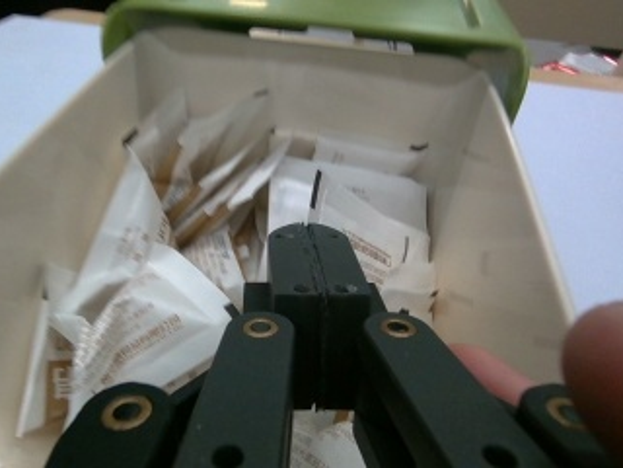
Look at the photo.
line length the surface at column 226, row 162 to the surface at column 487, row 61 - 0.100 m
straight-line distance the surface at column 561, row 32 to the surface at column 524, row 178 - 1.693 m
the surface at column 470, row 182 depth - 0.153 m
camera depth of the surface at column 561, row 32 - 1.476 m
